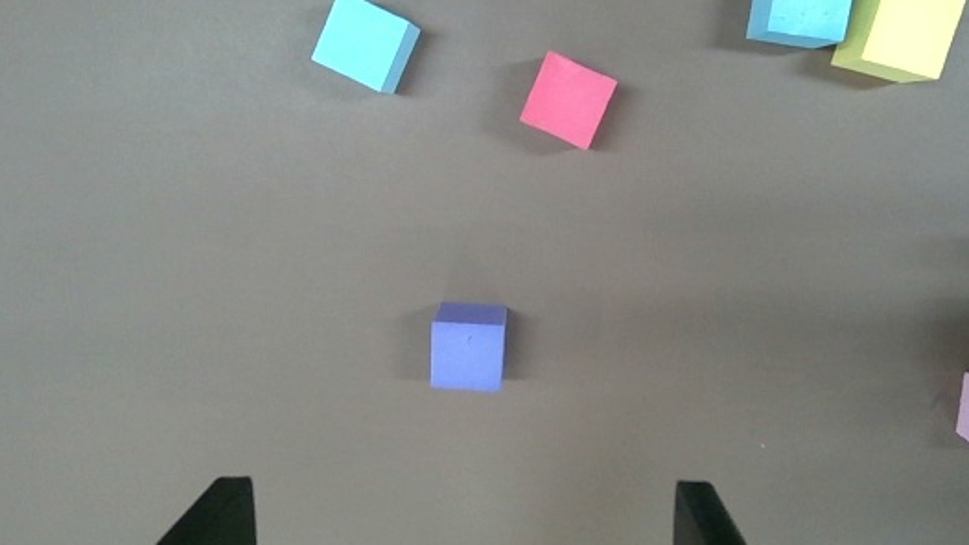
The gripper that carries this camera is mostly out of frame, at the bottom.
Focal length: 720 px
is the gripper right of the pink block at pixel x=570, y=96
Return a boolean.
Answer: false
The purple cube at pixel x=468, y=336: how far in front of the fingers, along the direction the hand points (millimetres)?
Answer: Estimated 435 mm.
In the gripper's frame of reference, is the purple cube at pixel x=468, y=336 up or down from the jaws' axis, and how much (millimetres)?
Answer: Go 46 mm down.
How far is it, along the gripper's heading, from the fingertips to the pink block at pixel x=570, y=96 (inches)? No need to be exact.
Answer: Roughly 16 in.
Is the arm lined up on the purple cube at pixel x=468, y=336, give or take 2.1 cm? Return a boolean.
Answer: false
